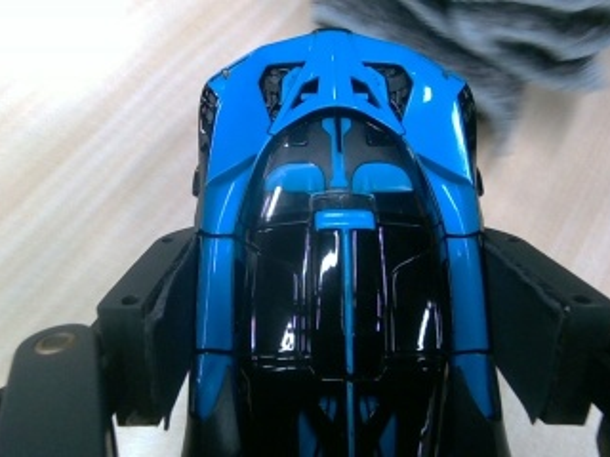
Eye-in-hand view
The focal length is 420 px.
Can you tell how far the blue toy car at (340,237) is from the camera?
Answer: Close to 7.9 centimeters.
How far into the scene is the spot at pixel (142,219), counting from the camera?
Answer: Roughly 14.3 centimeters from the viewpoint.
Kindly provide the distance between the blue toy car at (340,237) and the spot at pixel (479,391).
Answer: Somewhere around 3.9 centimeters.
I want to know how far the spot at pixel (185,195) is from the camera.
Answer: It's about 14.7 centimeters away.
